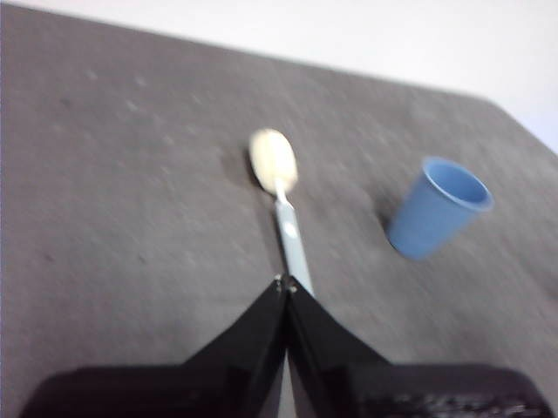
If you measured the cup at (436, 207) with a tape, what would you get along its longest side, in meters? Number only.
0.124
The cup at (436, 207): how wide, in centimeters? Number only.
7.1
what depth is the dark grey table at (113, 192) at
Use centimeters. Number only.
40.6
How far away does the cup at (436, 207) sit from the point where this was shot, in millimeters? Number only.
433
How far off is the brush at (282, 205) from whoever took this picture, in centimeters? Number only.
45.3
